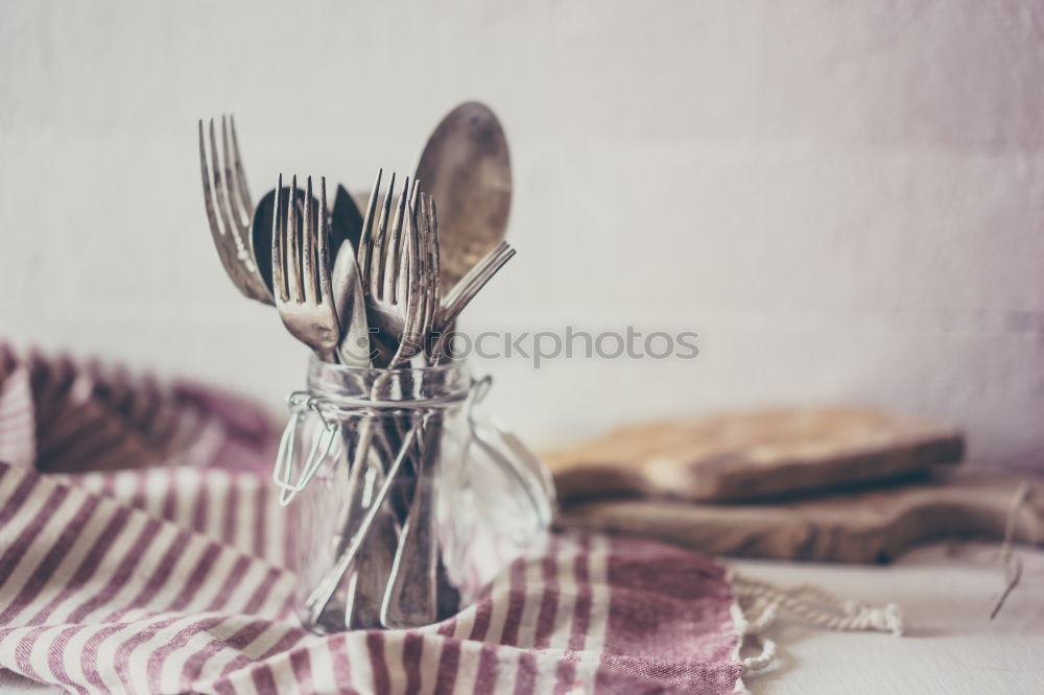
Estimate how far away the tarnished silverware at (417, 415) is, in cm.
46.1
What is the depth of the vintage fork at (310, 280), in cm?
41.1
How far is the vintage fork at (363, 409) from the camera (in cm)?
41.2
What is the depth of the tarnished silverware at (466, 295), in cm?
42.7
